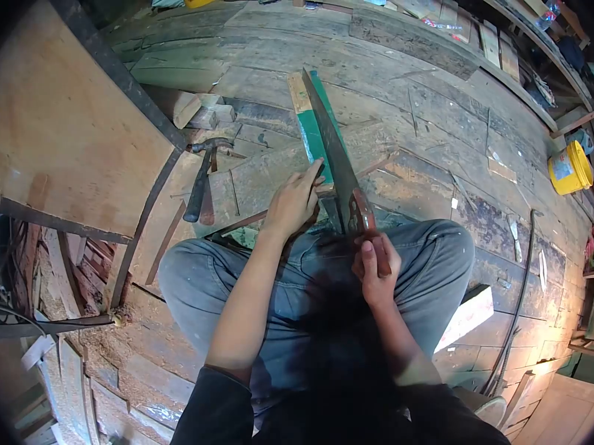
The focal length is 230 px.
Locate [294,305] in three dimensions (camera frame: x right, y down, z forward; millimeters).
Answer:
(-5, 167, 439)

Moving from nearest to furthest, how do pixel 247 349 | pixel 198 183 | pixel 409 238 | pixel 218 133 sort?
pixel 247 349, pixel 409 238, pixel 198 183, pixel 218 133

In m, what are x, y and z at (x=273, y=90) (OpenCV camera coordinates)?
(-0.081, -0.445, 0.674)

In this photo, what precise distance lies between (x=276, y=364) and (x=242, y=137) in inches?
23.32

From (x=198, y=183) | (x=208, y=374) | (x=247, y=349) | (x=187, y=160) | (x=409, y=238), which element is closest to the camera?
(x=208, y=374)

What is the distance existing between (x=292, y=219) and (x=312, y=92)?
341 mm

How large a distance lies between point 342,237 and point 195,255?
1.048 ft

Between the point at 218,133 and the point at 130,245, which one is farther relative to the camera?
the point at 218,133

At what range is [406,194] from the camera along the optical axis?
1.996 feet

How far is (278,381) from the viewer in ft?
1.09

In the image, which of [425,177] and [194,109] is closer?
[194,109]

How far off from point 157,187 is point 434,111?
3.136 feet

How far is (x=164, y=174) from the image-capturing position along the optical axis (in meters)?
0.56

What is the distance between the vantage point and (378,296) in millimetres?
318

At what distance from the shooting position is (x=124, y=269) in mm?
513

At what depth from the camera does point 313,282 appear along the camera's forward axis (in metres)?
0.48

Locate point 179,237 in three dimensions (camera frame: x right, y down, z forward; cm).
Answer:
(-33.5, 4.2, 58.9)

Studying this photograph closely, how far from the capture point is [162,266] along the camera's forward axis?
345 millimetres

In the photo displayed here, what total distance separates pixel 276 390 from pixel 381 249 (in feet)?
1.01

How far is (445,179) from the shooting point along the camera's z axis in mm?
623

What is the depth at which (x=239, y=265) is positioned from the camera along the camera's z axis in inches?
15.80

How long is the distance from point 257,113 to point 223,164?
0.20 m

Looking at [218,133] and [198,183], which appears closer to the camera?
[198,183]
